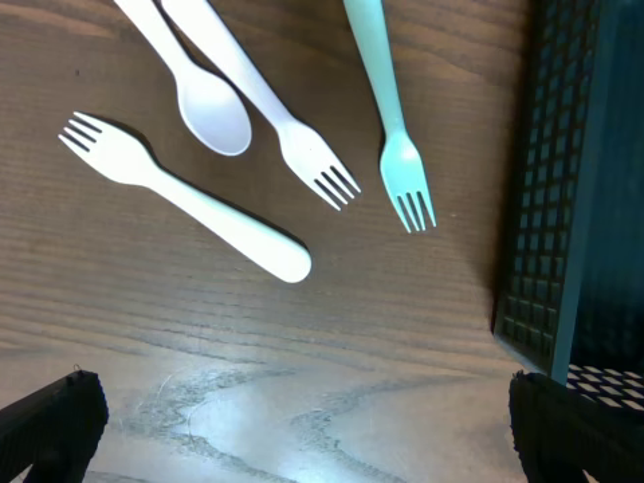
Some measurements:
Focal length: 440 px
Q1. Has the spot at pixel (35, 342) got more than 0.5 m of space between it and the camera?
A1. no

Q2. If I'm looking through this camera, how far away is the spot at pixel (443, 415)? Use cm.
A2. 27.0 cm

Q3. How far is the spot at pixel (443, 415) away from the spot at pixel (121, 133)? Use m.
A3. 0.253 m

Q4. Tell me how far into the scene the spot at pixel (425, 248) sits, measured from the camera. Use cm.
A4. 26.8 cm

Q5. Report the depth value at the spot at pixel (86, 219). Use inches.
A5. 9.4 in

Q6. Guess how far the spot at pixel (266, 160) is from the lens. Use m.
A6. 0.253 m

